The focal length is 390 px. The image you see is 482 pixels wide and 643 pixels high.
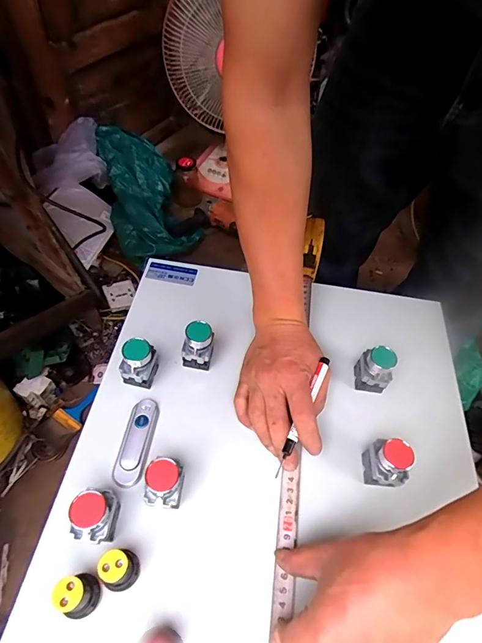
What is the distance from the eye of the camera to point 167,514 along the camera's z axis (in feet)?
1.17

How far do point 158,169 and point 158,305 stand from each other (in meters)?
0.87

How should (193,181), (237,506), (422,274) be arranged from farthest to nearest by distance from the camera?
(193,181)
(422,274)
(237,506)

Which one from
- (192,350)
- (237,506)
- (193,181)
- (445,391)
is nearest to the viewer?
(237,506)

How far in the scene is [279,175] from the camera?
373mm

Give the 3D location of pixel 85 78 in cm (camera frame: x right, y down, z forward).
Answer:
(-45.5, -70.9, 114.5)

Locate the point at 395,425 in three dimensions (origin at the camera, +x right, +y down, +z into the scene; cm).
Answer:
(16.8, 11.3, 42.7)

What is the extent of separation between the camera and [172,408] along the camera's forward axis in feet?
1.38

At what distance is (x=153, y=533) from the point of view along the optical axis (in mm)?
347

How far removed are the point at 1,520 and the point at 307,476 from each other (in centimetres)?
77.7

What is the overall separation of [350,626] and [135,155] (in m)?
1.23

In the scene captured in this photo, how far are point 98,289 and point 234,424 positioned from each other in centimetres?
84.2

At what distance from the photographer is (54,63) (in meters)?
1.04

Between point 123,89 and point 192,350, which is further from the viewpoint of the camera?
point 123,89

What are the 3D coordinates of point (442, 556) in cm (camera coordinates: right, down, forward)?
(12.4, 14.5, 24.1)

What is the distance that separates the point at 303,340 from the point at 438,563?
21.8 centimetres

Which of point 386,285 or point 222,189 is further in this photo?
point 222,189

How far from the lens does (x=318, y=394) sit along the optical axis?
39.7 centimetres

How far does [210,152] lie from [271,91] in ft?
3.98

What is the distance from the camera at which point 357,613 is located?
0.819 ft

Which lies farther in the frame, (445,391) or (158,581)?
(445,391)

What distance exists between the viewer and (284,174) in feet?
1.23

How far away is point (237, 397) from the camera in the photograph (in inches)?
16.08
